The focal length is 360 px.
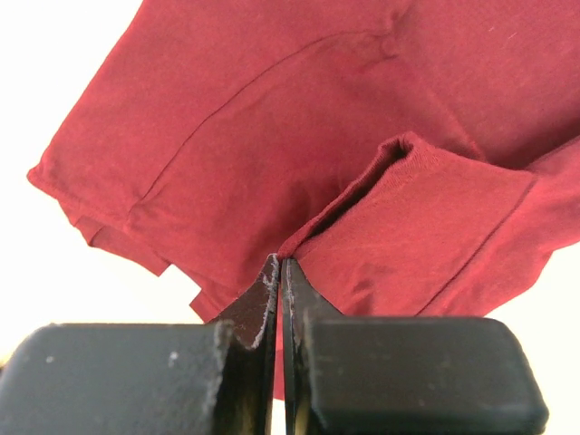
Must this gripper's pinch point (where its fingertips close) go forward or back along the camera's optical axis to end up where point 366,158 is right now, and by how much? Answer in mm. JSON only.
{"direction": "forward", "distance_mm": 64}

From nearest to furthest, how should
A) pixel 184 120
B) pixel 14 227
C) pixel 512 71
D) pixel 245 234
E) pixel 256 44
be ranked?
pixel 512 71
pixel 256 44
pixel 184 120
pixel 245 234
pixel 14 227

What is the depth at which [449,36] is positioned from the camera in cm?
18.7

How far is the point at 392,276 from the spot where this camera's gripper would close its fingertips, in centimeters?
9.4

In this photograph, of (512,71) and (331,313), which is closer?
(331,313)

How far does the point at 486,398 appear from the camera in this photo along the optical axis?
0.098ft

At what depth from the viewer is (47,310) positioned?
340mm

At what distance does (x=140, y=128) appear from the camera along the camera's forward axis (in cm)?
24.0

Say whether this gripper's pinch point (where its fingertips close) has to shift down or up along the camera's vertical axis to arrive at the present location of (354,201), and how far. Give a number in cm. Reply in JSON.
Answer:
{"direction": "up", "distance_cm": 2.7}

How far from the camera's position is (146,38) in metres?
0.216

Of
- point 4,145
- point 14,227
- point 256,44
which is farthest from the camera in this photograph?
point 14,227

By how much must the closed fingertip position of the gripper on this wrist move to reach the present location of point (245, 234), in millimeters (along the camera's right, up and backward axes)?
(-30, 8, -107)

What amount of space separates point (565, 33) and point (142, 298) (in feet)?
1.100

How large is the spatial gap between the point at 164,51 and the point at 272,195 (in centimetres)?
11.2

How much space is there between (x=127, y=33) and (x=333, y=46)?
12.7 centimetres

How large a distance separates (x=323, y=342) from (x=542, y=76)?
216 mm

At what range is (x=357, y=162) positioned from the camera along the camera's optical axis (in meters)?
0.216

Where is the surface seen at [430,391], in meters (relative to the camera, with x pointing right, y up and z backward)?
(0.012, -0.015, -0.030)

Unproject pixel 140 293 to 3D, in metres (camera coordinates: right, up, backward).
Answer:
(-0.129, -0.063, -0.304)

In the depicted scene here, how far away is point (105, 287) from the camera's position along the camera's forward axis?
31.1 centimetres

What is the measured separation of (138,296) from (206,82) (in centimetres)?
19.1

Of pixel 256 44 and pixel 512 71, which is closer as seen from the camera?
pixel 512 71

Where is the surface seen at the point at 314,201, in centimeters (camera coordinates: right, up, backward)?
(1.5, 1.1, -23.0)

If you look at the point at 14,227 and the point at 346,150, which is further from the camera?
the point at 14,227

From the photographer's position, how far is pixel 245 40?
209mm

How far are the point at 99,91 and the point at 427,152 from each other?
0.694ft

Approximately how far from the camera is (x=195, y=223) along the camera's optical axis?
26.2 cm
